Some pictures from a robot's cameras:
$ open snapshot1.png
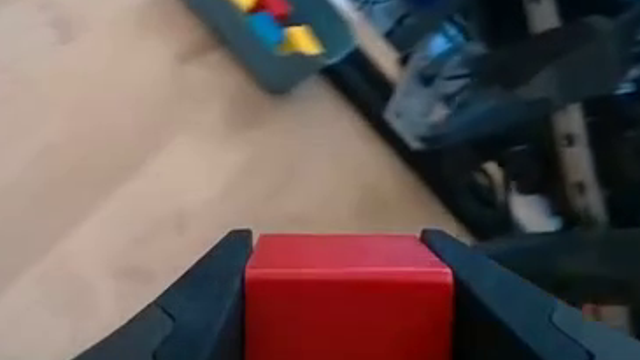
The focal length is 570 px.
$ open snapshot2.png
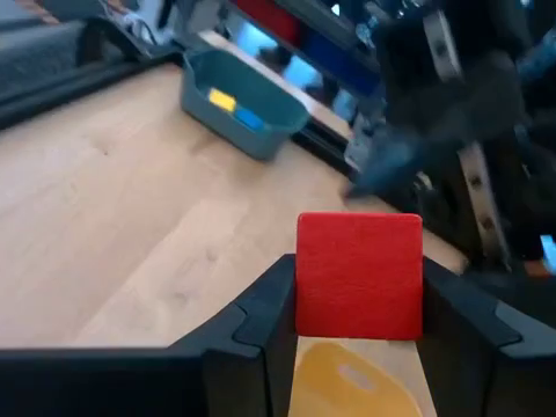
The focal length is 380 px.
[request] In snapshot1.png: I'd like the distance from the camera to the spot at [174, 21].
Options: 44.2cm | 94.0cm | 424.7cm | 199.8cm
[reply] 44.2cm
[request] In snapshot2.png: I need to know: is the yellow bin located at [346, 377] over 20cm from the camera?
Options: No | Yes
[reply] Yes
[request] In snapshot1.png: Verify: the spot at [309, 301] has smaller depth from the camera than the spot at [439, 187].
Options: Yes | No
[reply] Yes
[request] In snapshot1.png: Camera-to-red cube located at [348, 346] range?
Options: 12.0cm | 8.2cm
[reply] 8.2cm
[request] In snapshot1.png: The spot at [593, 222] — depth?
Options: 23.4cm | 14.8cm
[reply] 23.4cm
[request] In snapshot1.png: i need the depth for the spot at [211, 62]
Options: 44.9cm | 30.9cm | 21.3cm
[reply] 44.9cm
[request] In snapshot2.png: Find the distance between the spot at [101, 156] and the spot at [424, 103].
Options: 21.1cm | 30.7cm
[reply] 30.7cm
